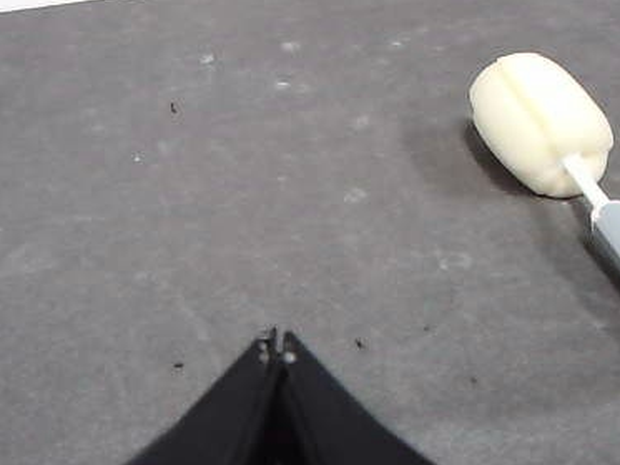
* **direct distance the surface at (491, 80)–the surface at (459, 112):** 7 centimetres.
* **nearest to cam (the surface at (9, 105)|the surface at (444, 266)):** The surface at (444, 266).
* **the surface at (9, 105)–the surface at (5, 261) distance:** 20 centimetres.
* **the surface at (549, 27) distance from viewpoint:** 55 centimetres.
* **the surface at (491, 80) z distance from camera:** 38 centimetres.
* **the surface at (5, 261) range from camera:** 37 centimetres.
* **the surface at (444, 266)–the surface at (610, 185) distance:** 11 centimetres.
